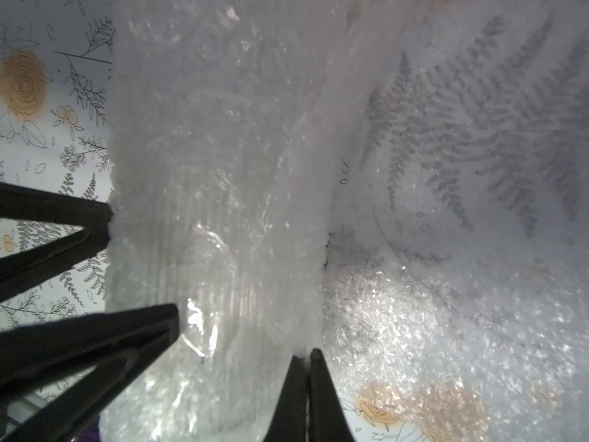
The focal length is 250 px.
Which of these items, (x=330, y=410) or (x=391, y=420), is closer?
(x=330, y=410)

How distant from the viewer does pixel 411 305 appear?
145 mm

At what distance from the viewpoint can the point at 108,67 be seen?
0.578 ft

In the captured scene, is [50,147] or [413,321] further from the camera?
[50,147]

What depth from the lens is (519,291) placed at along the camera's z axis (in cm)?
13.0

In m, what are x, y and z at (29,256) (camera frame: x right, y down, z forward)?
(-0.100, 0.012, 0.097)

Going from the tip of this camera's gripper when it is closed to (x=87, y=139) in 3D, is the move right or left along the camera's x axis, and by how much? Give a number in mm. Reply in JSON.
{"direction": "left", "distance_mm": 156}

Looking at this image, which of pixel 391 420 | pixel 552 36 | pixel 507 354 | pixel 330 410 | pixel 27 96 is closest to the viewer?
pixel 330 410

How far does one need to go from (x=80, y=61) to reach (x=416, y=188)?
0.240m

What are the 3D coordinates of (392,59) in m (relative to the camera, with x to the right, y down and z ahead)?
(0.053, -0.081, 0.133)

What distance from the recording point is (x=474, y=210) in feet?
0.430

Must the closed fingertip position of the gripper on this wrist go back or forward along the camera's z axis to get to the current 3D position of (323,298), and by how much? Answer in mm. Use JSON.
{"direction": "forward", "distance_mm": 63}

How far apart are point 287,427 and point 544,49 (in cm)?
18.4

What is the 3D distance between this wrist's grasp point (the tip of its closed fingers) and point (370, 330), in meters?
0.074

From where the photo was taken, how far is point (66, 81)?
0.609 feet

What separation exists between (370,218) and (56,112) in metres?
0.238

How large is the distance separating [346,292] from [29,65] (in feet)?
0.904

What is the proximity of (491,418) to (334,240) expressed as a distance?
136 millimetres

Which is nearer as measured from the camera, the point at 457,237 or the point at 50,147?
the point at 457,237

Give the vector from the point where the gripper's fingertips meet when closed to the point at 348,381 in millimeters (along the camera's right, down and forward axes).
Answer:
(32, 47, 66)

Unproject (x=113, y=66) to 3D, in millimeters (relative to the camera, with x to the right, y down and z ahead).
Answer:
(-123, -99, 175)

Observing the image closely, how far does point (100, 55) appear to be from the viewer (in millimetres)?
177

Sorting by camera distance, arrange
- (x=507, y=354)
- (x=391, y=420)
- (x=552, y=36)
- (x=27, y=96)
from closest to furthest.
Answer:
1. (x=552, y=36)
2. (x=507, y=354)
3. (x=391, y=420)
4. (x=27, y=96)

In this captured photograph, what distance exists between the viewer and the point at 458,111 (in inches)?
5.03

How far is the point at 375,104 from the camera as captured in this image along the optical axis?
0.451 ft

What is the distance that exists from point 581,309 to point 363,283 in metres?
0.110

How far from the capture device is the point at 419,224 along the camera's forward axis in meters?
0.139
